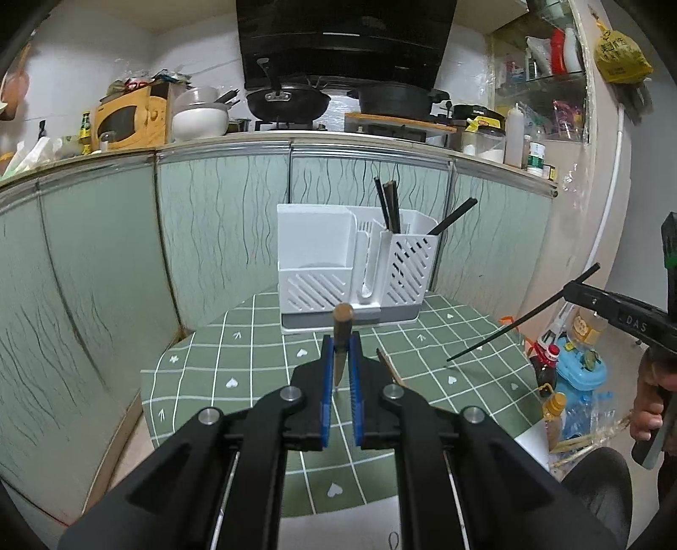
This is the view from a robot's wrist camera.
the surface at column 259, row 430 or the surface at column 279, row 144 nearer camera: The surface at column 259, row 430.
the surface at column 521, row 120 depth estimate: 60 cm.
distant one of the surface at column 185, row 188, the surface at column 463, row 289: The surface at column 463, row 289.
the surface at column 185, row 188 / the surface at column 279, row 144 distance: 32 cm.
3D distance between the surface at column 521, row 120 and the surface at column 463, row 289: 65 cm.
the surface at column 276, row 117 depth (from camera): 79 cm.
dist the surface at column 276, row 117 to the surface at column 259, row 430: 99 cm.
